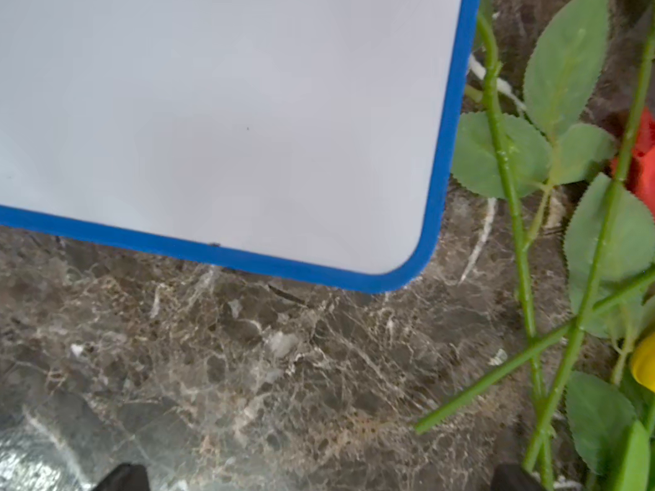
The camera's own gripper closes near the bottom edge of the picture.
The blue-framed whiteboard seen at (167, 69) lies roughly 11.7cm from the fingertips.
